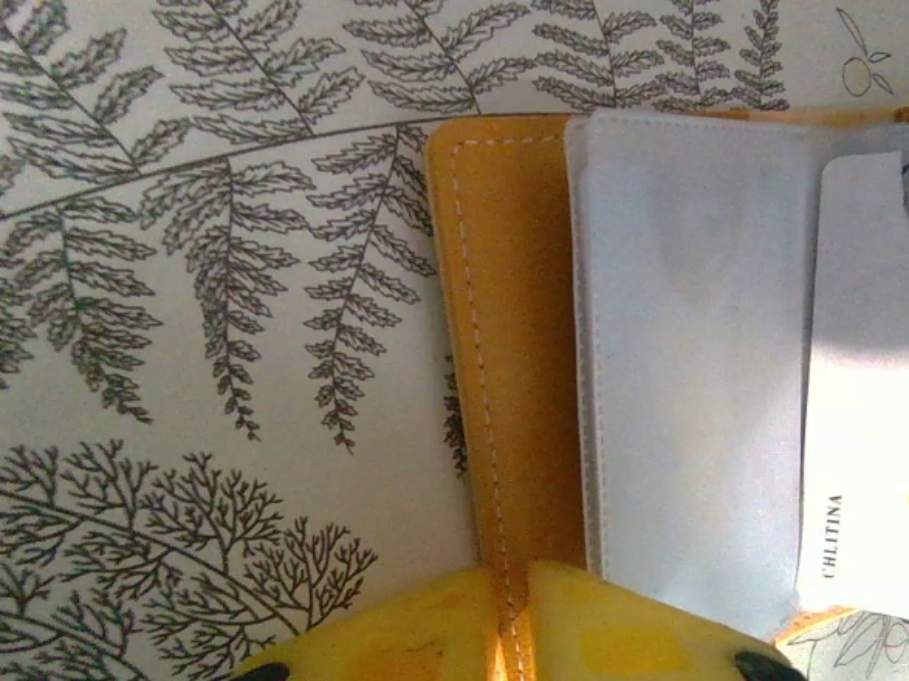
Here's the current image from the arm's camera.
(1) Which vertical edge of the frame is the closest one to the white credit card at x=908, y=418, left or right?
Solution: right
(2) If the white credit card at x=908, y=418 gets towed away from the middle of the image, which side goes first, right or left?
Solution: right
